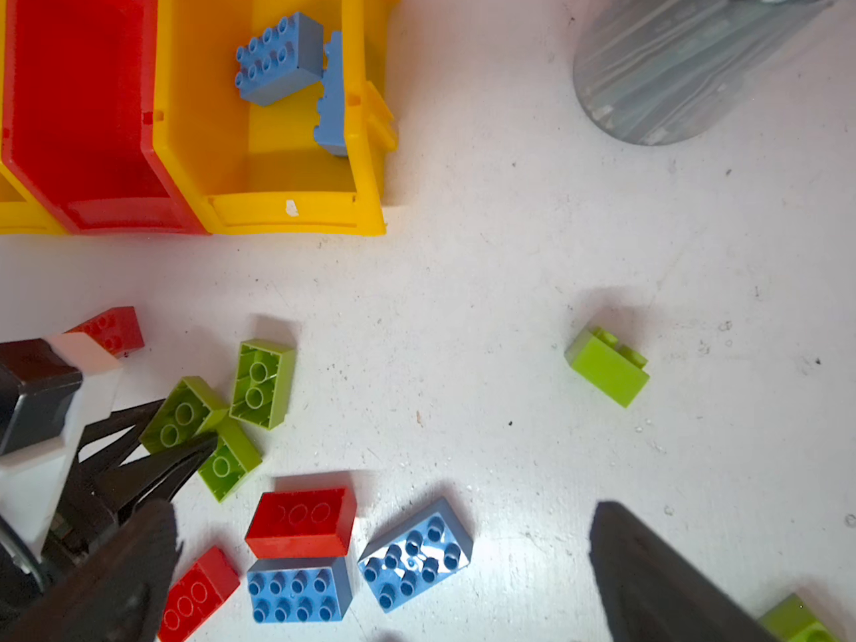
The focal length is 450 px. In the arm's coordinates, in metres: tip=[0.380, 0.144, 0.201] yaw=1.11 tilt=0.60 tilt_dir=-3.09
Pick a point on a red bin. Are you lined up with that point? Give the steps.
Red bin: at (75, 69)
Going straight down, the gripper lands at: (469, 374)
Offset right in the image ~ -0.272 m
Offset up in the image ~ 0.198 m
Image right, in the arm's axes = (cos(yaw), sin(yaw)) = (cos(1.11), sin(1.11)) = (0.445, 0.896)
Image up, in the arm's axes = (-sin(yaw), cos(yaw)) = (-0.896, 0.445)
Move = offset right * image right + offset up * image up = -0.272 * (0.445, 0.896) + 0.198 * (-0.896, 0.445) = (-0.298, -0.156) m
New position = tip + move = (0.380, 0.144) + (-0.298, -0.156) = (0.082, -0.012) m
Distance to move = sqrt((-0.298)**2 + (-0.156)**2) = 0.336 m
Lined up (within 0.02 m)? 0.336 >= 0.02, so no
